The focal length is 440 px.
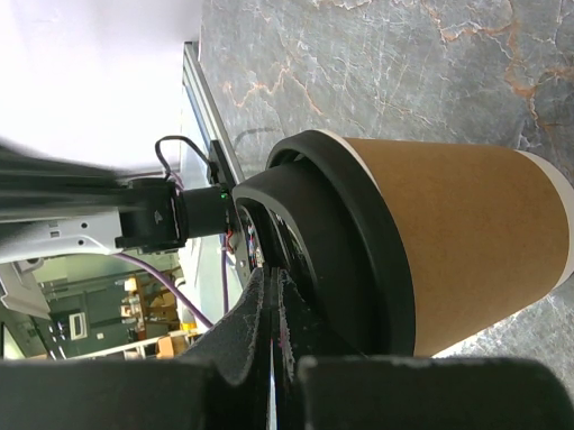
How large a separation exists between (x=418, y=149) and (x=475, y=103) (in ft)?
0.240

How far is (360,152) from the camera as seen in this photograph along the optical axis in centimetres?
12.5

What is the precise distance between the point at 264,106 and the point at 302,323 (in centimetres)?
35.8

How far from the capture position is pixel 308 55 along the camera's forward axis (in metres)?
0.330

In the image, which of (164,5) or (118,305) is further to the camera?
(118,305)

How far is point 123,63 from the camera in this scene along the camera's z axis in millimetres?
708

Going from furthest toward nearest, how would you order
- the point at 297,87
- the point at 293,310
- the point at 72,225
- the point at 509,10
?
the point at 72,225 > the point at 297,87 > the point at 509,10 > the point at 293,310

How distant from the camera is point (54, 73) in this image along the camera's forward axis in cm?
67.9

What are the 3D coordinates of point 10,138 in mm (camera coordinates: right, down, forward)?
(-474, -131, 740)

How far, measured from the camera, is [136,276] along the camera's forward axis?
4.651m

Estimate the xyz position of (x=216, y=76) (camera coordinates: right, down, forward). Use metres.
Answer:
(-0.093, -0.180, 0.573)

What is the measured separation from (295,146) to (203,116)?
0.557 meters

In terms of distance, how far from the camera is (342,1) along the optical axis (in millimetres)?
278

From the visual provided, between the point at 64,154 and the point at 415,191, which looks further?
the point at 64,154

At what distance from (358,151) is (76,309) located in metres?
4.817

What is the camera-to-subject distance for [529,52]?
16.6 centimetres

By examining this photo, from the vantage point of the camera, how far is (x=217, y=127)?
0.587 m

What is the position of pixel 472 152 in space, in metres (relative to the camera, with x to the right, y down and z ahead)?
(0.063, -0.021, 0.151)

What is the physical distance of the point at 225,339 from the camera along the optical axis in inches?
3.40

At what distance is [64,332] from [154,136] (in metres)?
4.129

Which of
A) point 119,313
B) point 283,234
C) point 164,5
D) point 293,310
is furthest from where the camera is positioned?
point 119,313

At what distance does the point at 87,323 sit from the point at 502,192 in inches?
189.62
